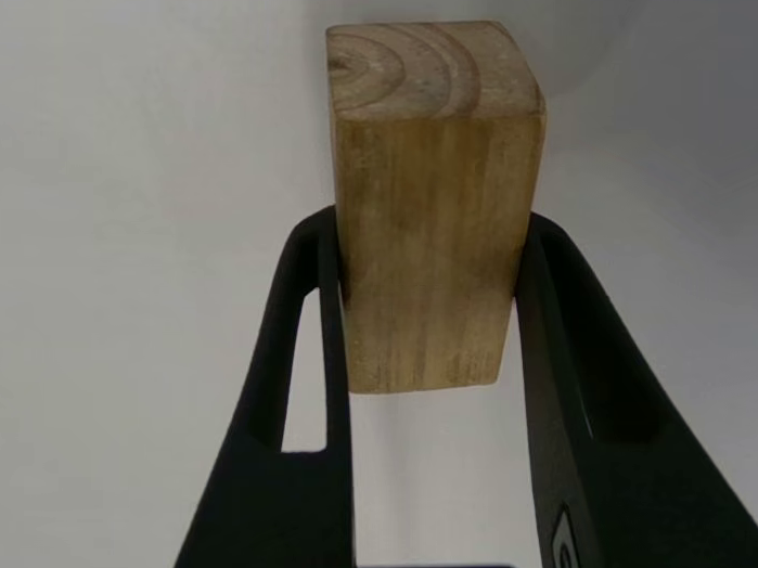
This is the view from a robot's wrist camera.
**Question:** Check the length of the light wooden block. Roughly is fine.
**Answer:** 6 cm

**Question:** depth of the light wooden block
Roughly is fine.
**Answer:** 10 cm

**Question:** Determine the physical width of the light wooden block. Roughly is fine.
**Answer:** 3 cm

